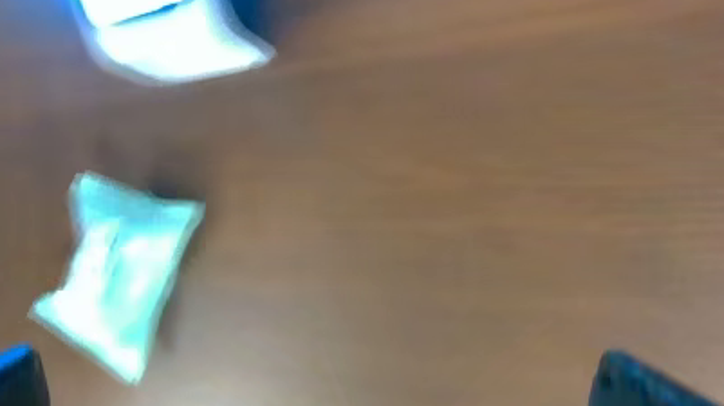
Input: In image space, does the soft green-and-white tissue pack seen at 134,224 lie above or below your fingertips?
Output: above
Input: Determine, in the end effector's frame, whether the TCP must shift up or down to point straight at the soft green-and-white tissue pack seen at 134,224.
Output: down
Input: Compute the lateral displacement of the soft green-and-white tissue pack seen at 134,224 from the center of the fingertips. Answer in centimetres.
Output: left by 11.6 cm
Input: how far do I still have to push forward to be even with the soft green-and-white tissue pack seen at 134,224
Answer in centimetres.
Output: 24.7 cm
